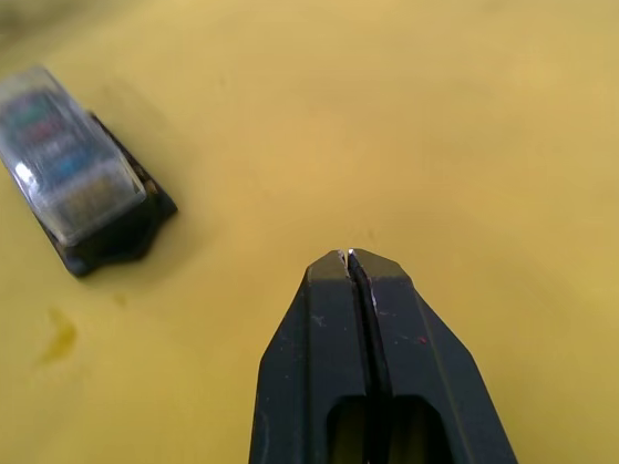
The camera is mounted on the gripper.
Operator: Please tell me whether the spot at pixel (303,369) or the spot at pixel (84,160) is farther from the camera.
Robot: It's the spot at pixel (84,160).
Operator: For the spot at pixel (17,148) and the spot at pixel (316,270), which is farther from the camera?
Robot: That would be the spot at pixel (17,148).
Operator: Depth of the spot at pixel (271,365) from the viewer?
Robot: Close to 6.4 cm.
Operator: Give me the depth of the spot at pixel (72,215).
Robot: That's 17.1 cm.
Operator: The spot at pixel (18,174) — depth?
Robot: Around 17.8 cm.
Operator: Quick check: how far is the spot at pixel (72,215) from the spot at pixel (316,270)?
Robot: It comes to 13.1 cm.
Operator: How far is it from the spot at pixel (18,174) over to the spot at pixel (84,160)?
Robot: Around 2.9 cm, point to point.
